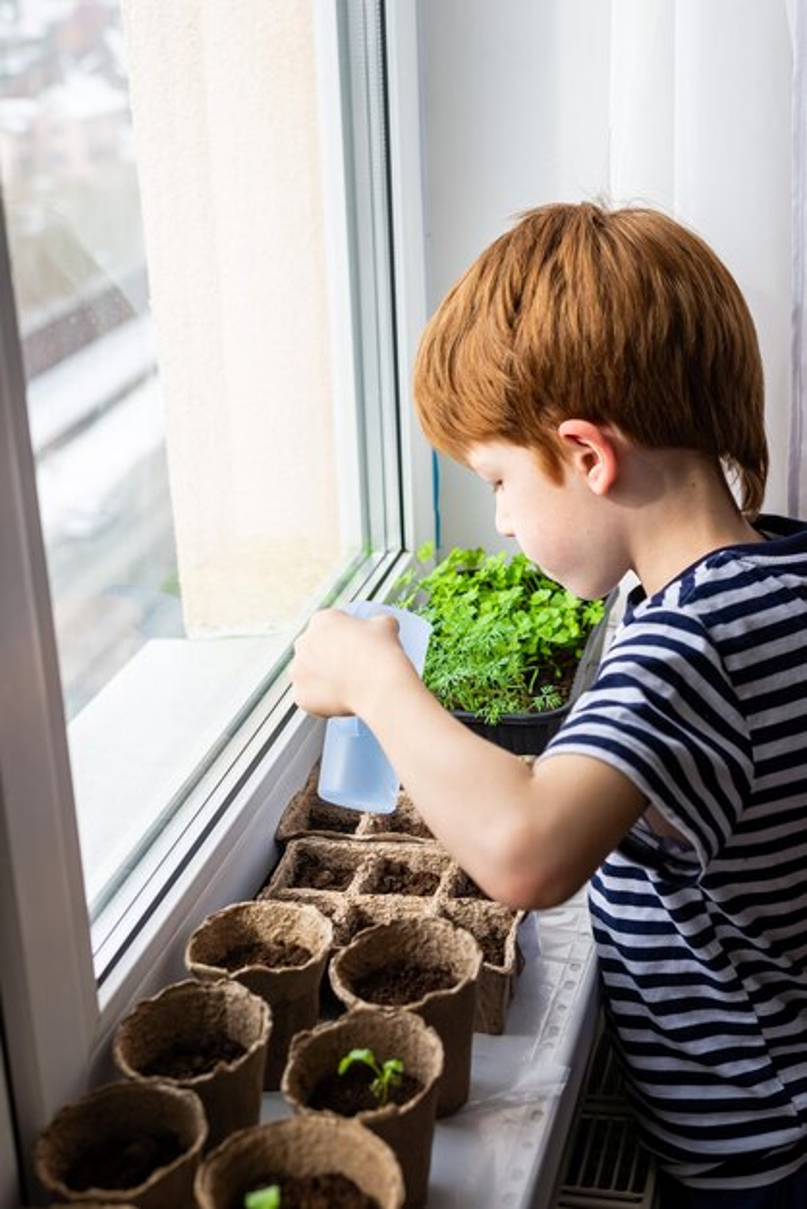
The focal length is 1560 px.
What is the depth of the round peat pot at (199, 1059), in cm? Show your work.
Edge pixels: (208, 979), (208, 1149)
Real size ~ 10.5 cm
Size in pixels = 1149 - 979 = 170 px
Depth = focal length * real size / size in pixels = 1560 * 10.5 / 170 = 96.4 cm
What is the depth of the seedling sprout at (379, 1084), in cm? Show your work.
Edge pixels: (348, 1053), (398, 1087)
Real size ~ 3.5 cm
Size in pixels = sqrt((398 - 348)**2 + (1087 - 1053)**2) = 60 px
Depth = focal length * real size / size in pixels = 1560 * 3.5 / 60 = 91.0 cm
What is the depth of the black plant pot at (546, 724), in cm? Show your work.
Edge pixels: (456, 716), (617, 590)
Real size ~ 18.0 cm
Size in pixels = sqrt((617 - 456)**2 + (716 - 590)**2) = 204 px
Depth = focal length * real size / size in pixels = 1560 * 18.0 / 204 = 137.6 cm
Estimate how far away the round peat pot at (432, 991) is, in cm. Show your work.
Edge pixels: (440, 917), (440, 1118)
Real size ~ 13.4 cm
Size in pixels = 1118 - 917 = 201 px
Depth = focal length * real size / size in pixels = 1560 * 13.4 / 201 = 104.0 cm
